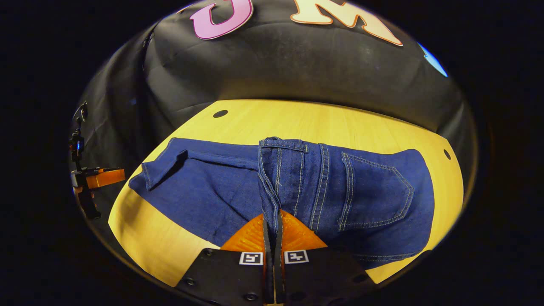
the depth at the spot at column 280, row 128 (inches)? Maybe 13.5 in.
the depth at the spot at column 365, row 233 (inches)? Maybe 4.5 in.
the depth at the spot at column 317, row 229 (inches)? Maybe 5.1 in.
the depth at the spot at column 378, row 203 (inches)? Maybe 5.4 in.
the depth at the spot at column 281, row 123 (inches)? Maybe 14.1 in.
